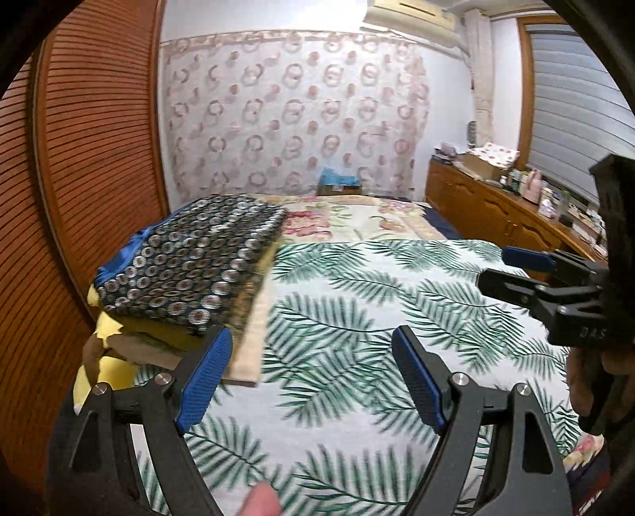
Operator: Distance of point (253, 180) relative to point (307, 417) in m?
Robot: 2.02 meters
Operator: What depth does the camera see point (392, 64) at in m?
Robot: It's 1.47 meters away.
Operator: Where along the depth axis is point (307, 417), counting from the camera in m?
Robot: Maybe 0.19 meters.
